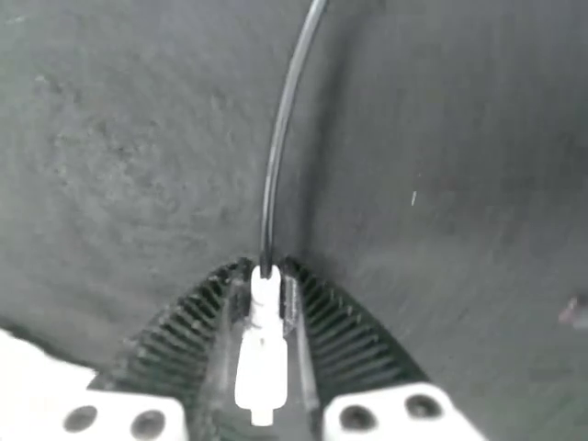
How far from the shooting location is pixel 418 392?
0.08m

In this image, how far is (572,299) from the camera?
13.6cm

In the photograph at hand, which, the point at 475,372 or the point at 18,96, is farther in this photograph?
the point at 475,372

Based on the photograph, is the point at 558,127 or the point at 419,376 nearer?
the point at 419,376

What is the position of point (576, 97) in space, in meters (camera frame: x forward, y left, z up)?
(0.103, -0.071, 0.029)

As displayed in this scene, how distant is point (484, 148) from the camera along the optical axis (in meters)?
0.11

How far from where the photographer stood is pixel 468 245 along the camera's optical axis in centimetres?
12.7

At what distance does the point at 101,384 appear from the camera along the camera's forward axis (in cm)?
8.1

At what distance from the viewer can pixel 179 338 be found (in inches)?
3.73

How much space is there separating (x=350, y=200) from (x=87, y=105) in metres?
0.07

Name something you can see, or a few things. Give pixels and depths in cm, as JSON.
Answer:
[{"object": "matte black felt-like tabletop", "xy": [459, 138], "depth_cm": 11.0}, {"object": "small white moulded plastic plug", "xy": [262, 353], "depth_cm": 12.1}]

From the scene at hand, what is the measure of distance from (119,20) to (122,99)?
1.9cm

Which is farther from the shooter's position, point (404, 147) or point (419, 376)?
point (404, 147)

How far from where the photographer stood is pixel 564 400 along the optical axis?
16.2cm

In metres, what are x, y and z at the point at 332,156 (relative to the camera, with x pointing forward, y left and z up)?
(0.114, -0.012, 0.016)

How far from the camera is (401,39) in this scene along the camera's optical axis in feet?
0.32

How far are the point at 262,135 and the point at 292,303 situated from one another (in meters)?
0.05

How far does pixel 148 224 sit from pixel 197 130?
0.04 meters
